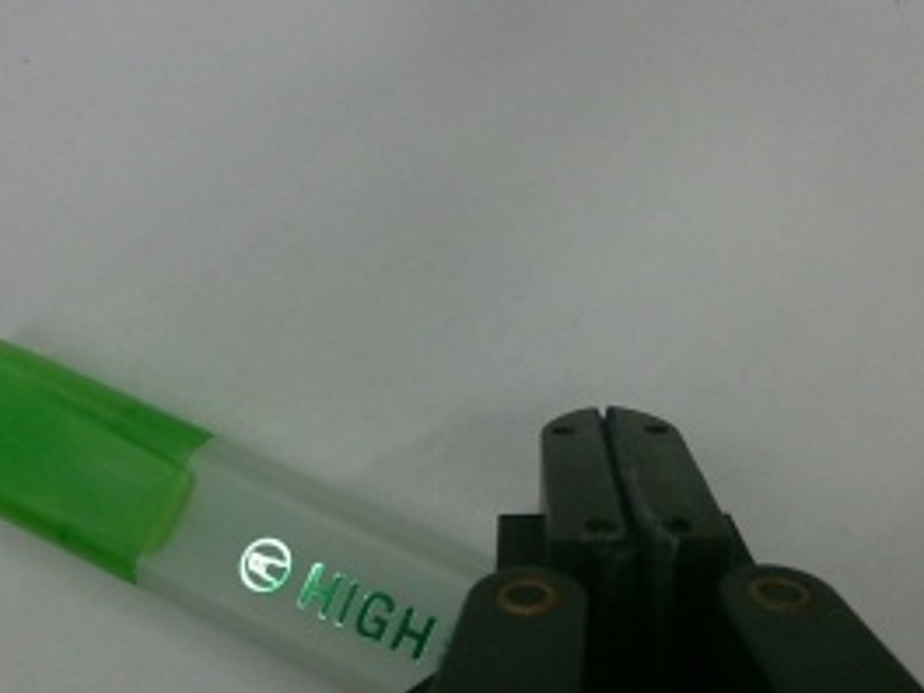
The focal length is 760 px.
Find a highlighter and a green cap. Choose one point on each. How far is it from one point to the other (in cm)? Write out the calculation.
Highlighter: at (204, 523), depth ≈ 11.7 cm
Green cap: at (40, 446), depth ≈ 11.4 cm
Difference in the image plane ≈ 2.7 cm
Depth difference = 11.7 - 11.4 = 0.3 cm
Straight-line distance = √(difference in the image plane² + depth difference²) = √(2.7² + 0.3²) = 2.7 cm
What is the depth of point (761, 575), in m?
0.07
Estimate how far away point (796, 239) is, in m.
0.13
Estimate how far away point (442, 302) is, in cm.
12.9
